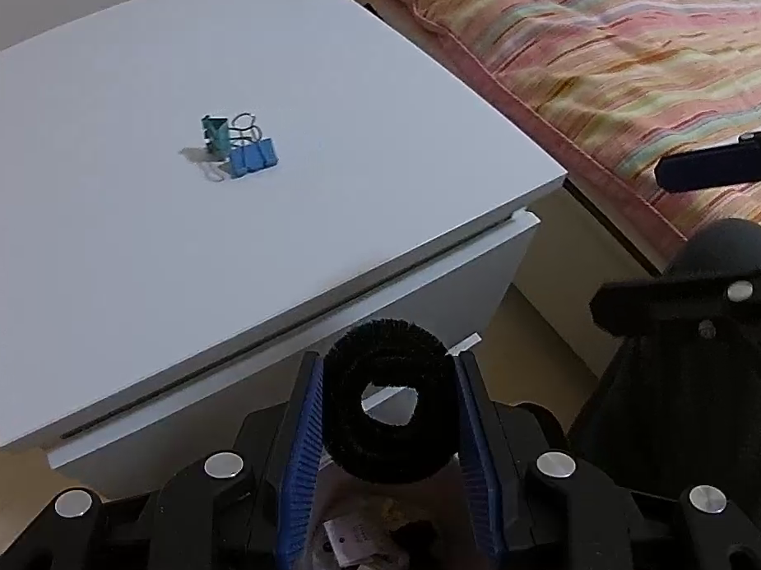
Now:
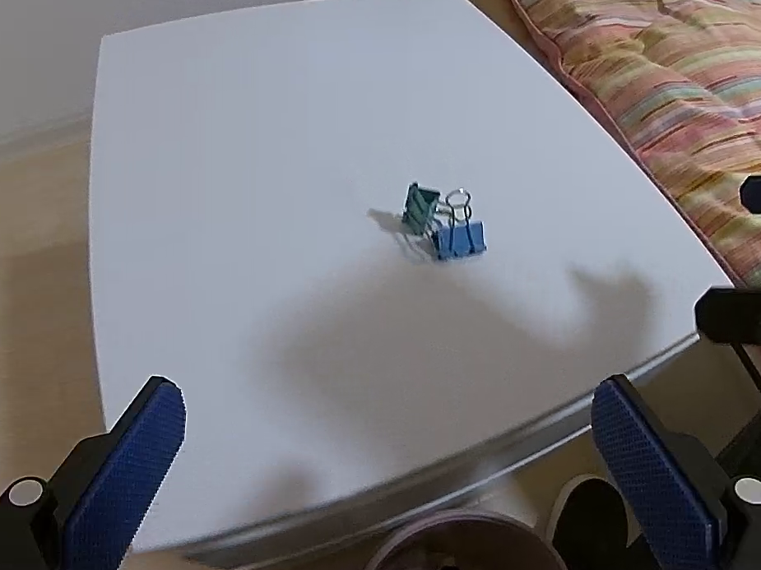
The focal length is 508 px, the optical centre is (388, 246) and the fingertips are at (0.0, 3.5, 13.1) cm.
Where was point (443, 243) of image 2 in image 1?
[236, 162]
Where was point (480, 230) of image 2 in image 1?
[270, 146]
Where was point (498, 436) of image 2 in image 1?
[288, 329]
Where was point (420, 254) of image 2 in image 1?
[221, 175]
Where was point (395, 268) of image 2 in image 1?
[197, 190]
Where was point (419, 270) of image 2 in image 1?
[218, 189]
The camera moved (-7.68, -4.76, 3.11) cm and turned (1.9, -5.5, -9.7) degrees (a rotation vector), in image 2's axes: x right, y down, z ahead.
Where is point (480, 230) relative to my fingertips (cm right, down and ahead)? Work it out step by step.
In image 1: (270, 146)
Lens distortion: small
With the camera's turn undone = (270, 146) rotated by (-1.9, 5.5, 9.7) degrees = (337, 151)
Parallax in x = 337 − 480 = -143 px
Pixels from centre = 337 − 388 = -51 px
Depth = (focal length × move right − pixels from centre × move ahead) ÷ parallax = (508 × (-7.68) − (-51) × 3.11) ÷ (-143) = (-3901.44 − (-158.61)) ÷ (-143) = -3742.83 ÷ (-143) = 26.2 cm
Right of the camera = (x − centre x) × depth ÷ focal length = (480 − 388) × 26.2 ÷ 508 = 4.7 cm
Down from the camera = (y − centre y) × depth ÷ focal length = (230 − 246) × 26.2 ÷ 508 = -0.8 cm
Offset = (right, down, depth) − fingertips = (4.7, -0.8, 26.2) − (0.0, 3.5, 13.1) = (4.7, -4.3, 13.1) cm
Is that point where the fingertips would close? no
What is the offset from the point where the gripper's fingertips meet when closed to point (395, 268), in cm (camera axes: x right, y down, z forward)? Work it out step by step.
In image 1: (197, 190)
Lens distortion: too large to triangulate
Depth ≈ 24.4 cm
Right of the camera = (x − centre x) × depth ÷ focal length = (395 − 388) × 24.4 ÷ 508 = 0.3 cm
Down from the camera = (y − centre y) × depth ÷ focal length = (268 − 246) × 24.4 ÷ 508 = 1.1 cm
Offset = (right, down, depth) − fingertips = (0.3, 1.1, 24.4) − (0.0, 3.5, 13.1) = (0.3, -2.4, 11.3) cm
Is that point where the fingertips would close? no
